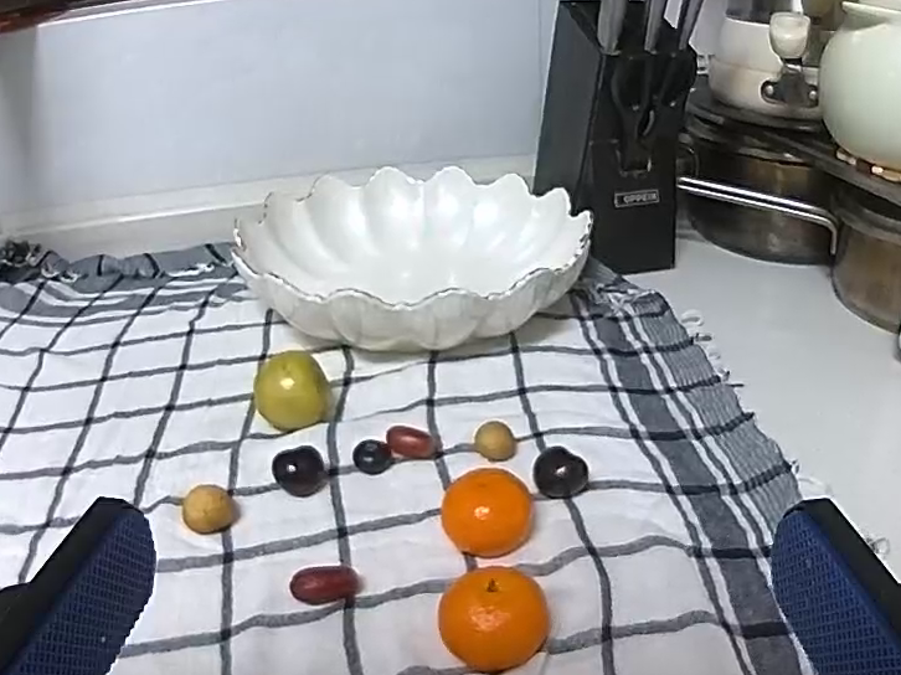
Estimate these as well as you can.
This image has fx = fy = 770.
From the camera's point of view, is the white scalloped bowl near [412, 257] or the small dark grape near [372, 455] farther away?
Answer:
the white scalloped bowl
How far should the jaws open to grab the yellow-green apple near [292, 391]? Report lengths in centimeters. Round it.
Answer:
5 centimeters
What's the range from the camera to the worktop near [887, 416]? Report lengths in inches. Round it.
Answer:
18 inches
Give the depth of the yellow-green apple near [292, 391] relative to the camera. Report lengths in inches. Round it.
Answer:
18 inches
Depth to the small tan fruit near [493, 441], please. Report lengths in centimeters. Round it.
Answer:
43 centimeters
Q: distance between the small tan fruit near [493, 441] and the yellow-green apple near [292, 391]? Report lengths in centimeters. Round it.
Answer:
12 centimeters
